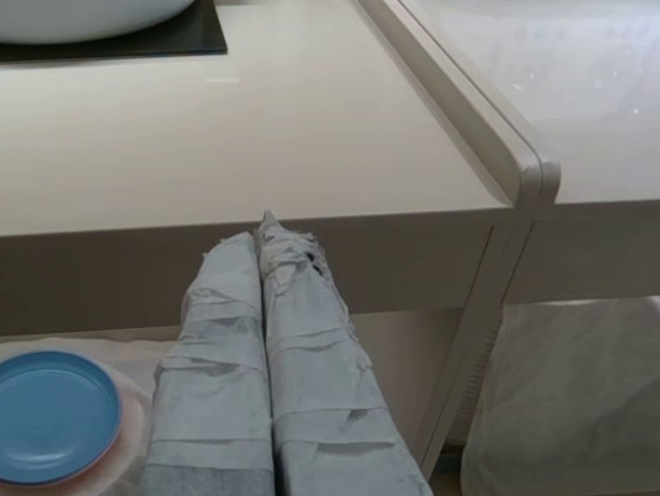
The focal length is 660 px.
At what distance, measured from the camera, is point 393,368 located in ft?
2.194

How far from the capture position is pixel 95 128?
49.6cm

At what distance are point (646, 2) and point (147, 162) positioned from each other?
649 millimetres

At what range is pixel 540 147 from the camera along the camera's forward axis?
48.7 cm

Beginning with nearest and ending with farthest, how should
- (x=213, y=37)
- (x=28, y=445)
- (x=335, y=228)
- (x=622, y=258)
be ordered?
1. (x=335, y=228)
2. (x=622, y=258)
3. (x=213, y=37)
4. (x=28, y=445)

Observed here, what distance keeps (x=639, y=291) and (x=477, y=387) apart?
259 millimetres

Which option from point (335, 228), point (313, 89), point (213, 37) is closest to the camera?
point (335, 228)

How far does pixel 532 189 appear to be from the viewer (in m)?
0.468

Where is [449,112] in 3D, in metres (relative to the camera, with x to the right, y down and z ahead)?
(0.091, -0.107, 0.559)

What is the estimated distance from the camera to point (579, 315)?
72.7cm

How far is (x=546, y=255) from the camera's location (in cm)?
51.1

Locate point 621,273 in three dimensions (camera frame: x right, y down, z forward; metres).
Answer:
(0.215, 0.020, 0.543)

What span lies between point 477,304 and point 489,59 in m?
0.263

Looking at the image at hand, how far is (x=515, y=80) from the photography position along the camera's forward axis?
0.640m

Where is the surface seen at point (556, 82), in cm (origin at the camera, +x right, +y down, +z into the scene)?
(19.6, -14.6, 64.3)

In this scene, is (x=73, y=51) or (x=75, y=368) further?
(x=75, y=368)

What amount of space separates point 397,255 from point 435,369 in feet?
0.547

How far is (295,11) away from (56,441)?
21.95 inches

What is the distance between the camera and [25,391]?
0.758 meters

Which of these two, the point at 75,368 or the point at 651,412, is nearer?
the point at 75,368

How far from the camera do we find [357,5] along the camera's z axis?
75.7cm

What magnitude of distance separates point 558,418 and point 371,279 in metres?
0.460
